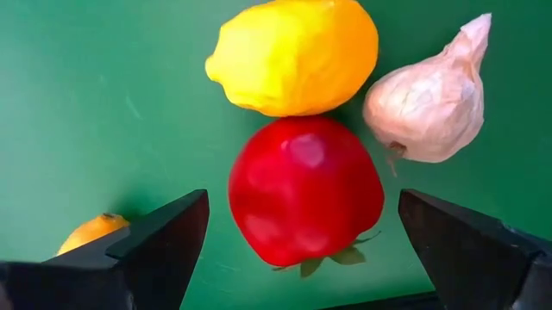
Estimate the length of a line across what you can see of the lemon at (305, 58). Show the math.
True size ≈ 6.8 cm
Opposite edges: (208, 58), (376, 58)
Size in the image = 376 − 208 = 168 px
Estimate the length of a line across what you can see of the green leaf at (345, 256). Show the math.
True size ≈ 2.0 cm
Opposite edges: (332, 259), (361, 253)
Size in the image = √((361 − 332)² + (259 − 253)²) = 30 px
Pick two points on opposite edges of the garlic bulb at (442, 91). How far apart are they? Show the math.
True size ≈ 3.7 cm
Opposite edges: (423, 61), (473, 139)
Size in the image = √((473 − 423)² + (139 − 61)²) = 93 px
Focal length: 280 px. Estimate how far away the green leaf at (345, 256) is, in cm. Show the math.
Distance = focal length × true size / size in the image = 280 × 2.0 / 30 = 18.7 cm
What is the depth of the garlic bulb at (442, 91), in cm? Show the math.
Distance = focal length × true size / size in the image = 280 × 3.7 / 93 = 11.1 cm
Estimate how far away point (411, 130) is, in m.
0.110
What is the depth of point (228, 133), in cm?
16.5
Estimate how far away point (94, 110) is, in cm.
17.0
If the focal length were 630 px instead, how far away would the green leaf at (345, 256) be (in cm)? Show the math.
Distance = focal length × true size / size in the image = 630 × 2.0 / 30 = 42.0 cm
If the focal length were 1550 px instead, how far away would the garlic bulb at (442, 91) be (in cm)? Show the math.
Distance = focal length × true size / size in the image = 1550 × 3.7 / 93 = 61.7 cm
